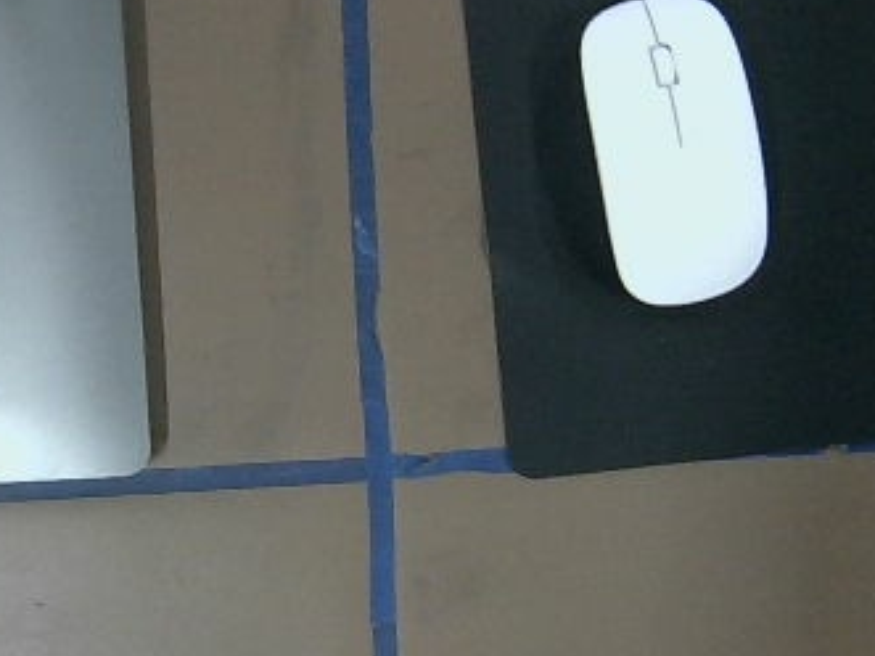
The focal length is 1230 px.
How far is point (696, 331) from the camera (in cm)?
47.3
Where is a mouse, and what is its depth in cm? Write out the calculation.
Location: (667, 104)
Endpoints: (595, 163), (756, 133)
Apparent size = √((756 − 595)² + (163 − 133)²) = 164 px
True size ≈ 5.9 cm
Depth = focal length × true size / apparent size = 1230 × 5.9 / 164 = 44.2 cm
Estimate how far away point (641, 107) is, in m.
0.44
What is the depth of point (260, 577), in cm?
48.9
